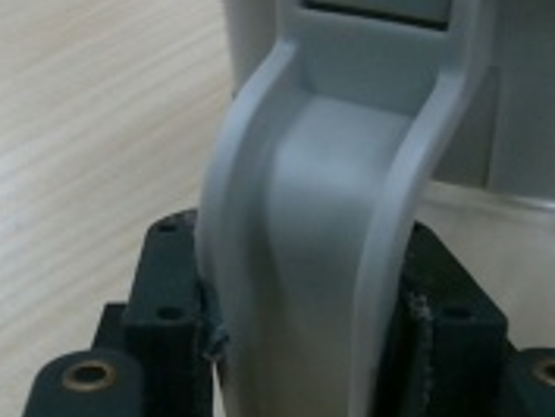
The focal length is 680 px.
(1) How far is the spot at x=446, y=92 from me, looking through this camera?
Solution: 6.3 cm.
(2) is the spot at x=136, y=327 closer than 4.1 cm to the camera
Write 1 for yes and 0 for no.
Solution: 0
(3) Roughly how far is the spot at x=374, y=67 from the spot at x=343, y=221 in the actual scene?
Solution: 1.6 cm.
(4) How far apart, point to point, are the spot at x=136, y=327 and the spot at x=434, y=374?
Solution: 3.2 cm.
